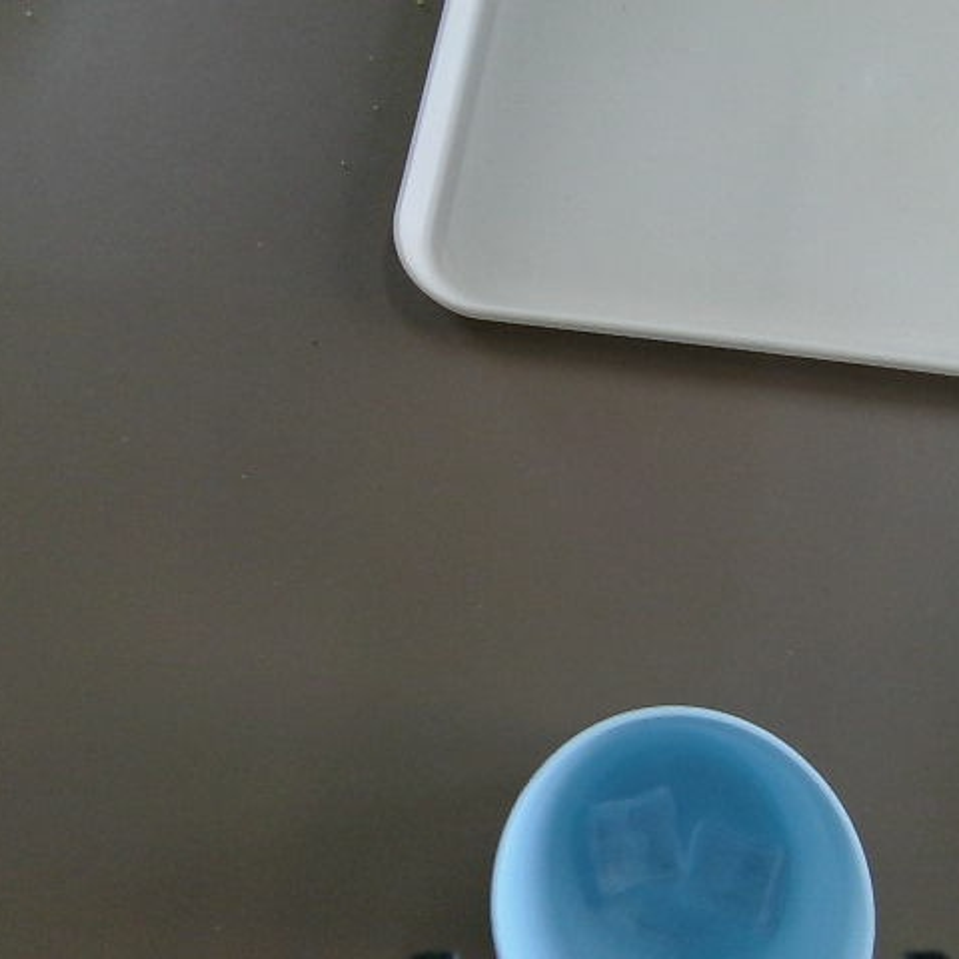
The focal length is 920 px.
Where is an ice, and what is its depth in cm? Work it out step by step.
Pixel: (636, 844)
Opposite edges: (590, 850), (676, 833)
Apparent size = sqrt((676 - 590)**2 + (850 - 833)**2) = 88 px
Physical size ~ 2.5 cm
Depth = focal length * physical size / apparent size = 920 * 2.5 / 88 = 26.1 cm
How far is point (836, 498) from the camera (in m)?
0.29
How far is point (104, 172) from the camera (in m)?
0.34
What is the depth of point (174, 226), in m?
0.33
